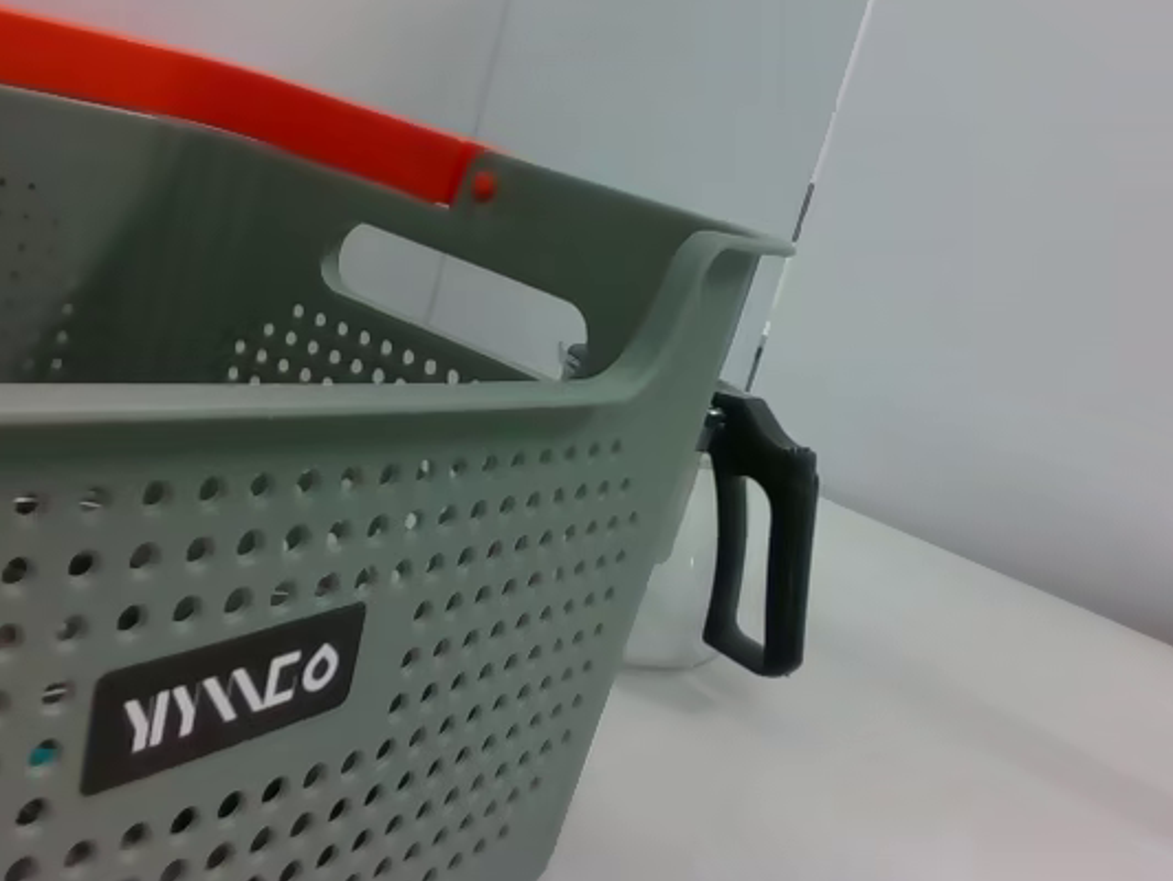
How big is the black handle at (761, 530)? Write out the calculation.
Real span ≈ 10.9 cm
Endpoints: (758, 675), (765, 404)
Apparent span = √((765 − 758)² + (675 − 404)²) = 271 px
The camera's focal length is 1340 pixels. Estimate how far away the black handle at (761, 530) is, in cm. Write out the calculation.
Depth = focal length × real span / apparent span = 1340 × 10.9 / 271 = 53.9 cm
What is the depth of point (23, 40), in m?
0.431
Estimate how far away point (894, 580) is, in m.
0.796
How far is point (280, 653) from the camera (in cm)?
23.6
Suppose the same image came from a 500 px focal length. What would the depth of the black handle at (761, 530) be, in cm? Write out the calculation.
Depth = focal length × real span / apparent span = 500 × 10.9 / 271 = 20.1 cm
